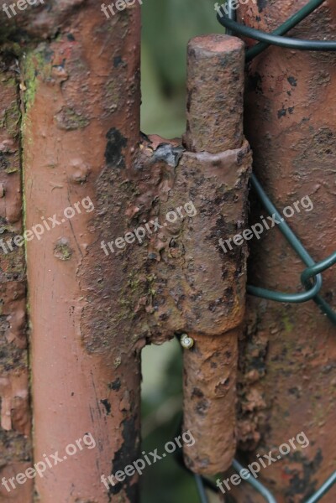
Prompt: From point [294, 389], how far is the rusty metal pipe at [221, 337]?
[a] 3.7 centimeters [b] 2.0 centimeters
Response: a

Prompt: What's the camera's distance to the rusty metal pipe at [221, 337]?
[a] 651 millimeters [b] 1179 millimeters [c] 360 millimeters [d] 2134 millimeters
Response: c

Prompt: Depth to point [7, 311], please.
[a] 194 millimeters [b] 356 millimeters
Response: b

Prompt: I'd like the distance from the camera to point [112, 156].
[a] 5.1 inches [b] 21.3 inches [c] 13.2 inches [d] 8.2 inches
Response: c

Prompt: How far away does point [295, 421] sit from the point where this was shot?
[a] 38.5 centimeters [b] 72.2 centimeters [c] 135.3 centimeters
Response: a

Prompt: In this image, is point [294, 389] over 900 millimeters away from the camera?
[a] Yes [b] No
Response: b

